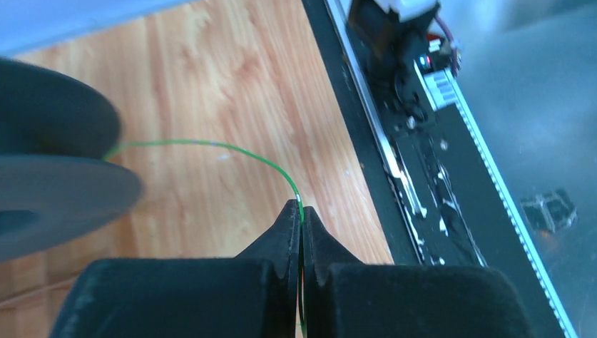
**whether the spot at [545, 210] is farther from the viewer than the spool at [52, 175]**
yes

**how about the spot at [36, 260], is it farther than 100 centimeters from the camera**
no

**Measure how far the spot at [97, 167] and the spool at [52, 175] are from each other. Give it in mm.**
25 millimeters

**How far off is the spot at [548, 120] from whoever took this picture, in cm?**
39.8 centimeters

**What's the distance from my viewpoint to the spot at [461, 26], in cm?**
45.2 centimeters

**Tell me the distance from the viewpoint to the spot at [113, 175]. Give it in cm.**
22.1 centimeters

